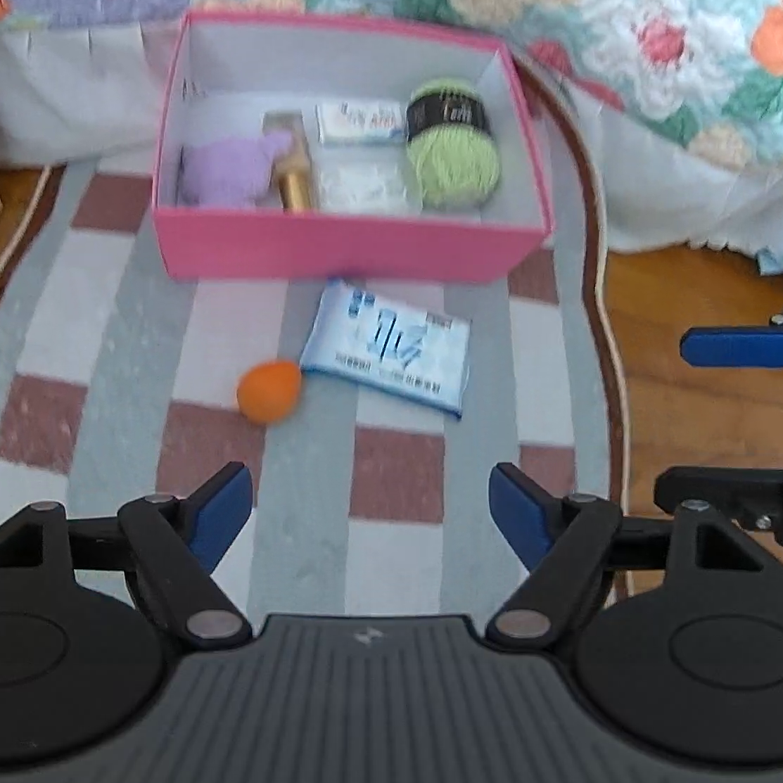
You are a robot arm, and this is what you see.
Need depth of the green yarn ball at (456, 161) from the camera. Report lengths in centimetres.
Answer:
40.3 cm
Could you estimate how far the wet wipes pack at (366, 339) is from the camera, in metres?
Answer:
0.386 m
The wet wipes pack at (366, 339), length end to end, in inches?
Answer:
4.8 in
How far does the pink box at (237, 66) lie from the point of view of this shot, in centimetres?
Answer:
41.1 cm
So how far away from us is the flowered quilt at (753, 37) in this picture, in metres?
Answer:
0.264 m
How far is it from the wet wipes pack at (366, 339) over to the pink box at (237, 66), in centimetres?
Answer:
27.2 cm
